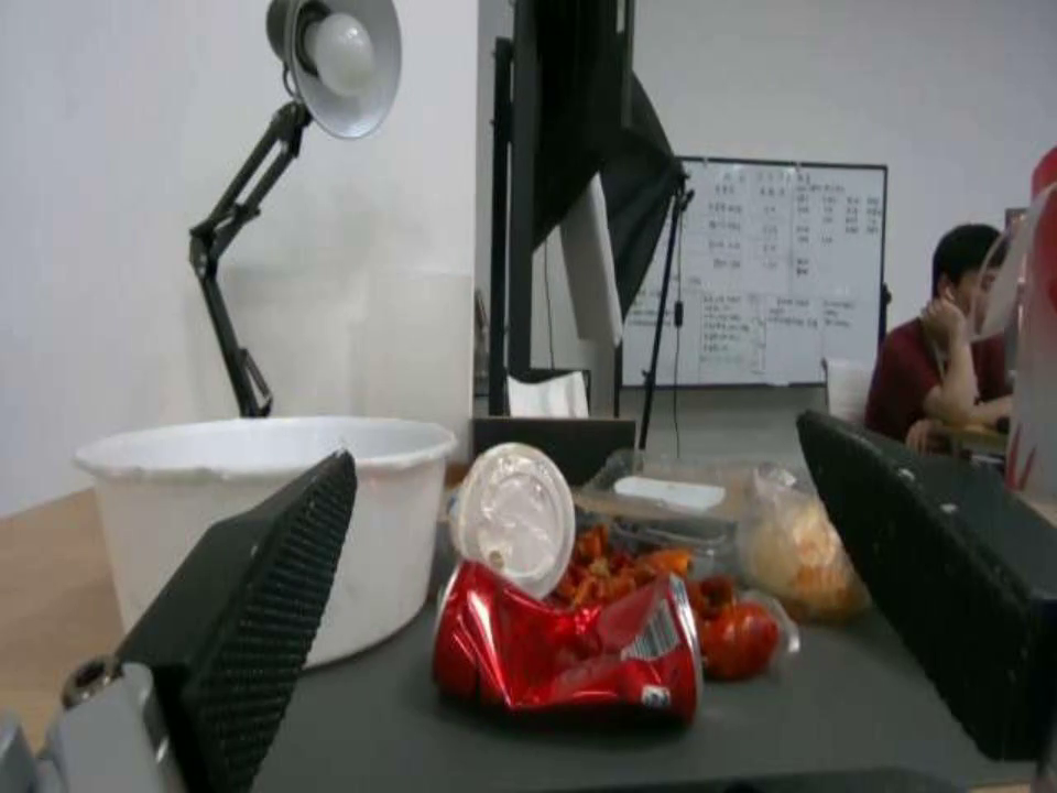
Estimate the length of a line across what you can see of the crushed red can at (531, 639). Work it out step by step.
True size ≈ 12.6 cm
Edge pixels: (434, 633), (699, 651)
Apparent size = sqrt((699 - 434)^2 + (651 - 633)^2) = 266 px
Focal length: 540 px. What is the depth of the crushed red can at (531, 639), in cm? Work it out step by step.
Depth = focal length * true size / apparent size = 540 * 12.6 / 266 = 25.6 cm
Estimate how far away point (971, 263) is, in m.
1.616
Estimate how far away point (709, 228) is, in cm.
271.9
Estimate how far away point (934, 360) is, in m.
1.705
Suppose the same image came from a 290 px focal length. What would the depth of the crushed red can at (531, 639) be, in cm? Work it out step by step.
Depth = focal length * true size / apparent size = 290 * 12.6 / 266 = 13.7 cm
